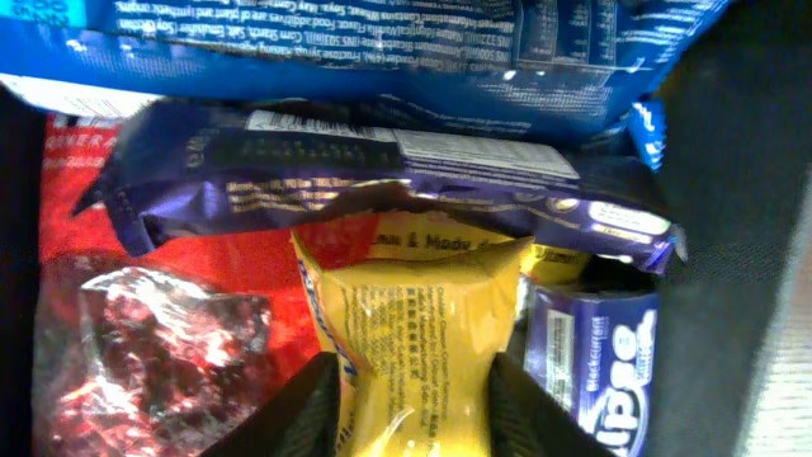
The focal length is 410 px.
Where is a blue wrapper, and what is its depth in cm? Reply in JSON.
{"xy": [216, 170], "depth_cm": 7.4}
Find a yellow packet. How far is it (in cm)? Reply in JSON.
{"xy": [412, 317], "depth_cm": 8.8}
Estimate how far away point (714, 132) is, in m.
0.112
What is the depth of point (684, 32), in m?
0.099
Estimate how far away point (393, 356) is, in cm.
8.7
